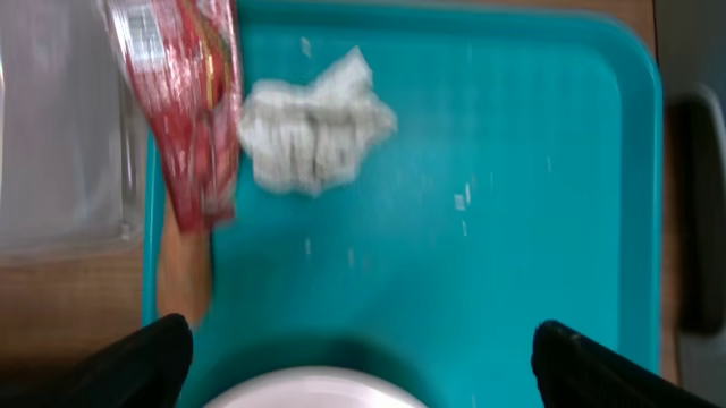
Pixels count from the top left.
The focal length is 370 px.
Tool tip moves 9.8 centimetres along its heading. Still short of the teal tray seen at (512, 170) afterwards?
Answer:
Yes.
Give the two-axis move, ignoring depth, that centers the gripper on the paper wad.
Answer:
Left 2.3 centimetres, up 2.8 centimetres.
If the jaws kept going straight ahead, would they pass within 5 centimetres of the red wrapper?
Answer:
No.
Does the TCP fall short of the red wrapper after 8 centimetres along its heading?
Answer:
Yes.
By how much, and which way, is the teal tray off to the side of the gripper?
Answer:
Right 9.3 centimetres.
